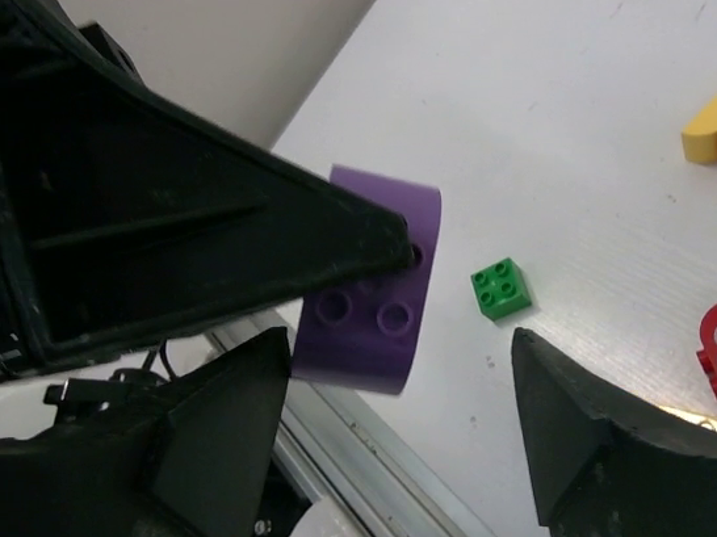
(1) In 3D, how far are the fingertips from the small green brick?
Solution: Roughly 210 mm.
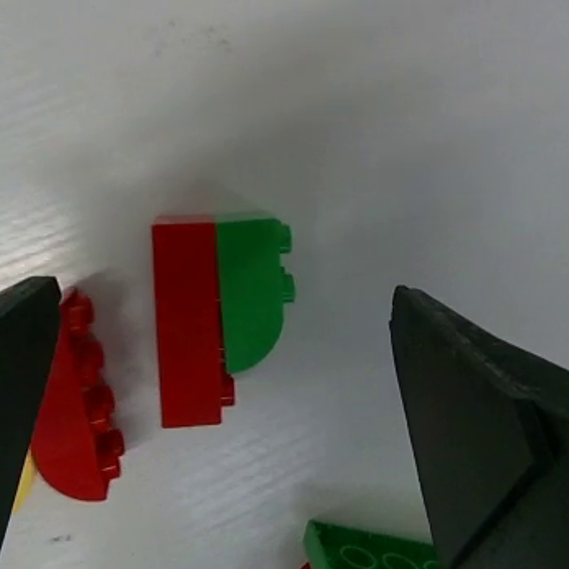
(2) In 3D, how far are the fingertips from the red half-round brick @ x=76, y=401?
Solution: Roughly 74 mm.
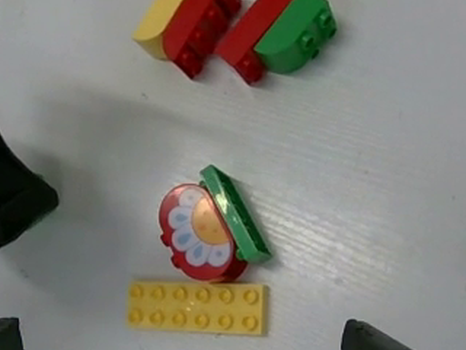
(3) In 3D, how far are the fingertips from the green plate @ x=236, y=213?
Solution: Roughly 201 mm.
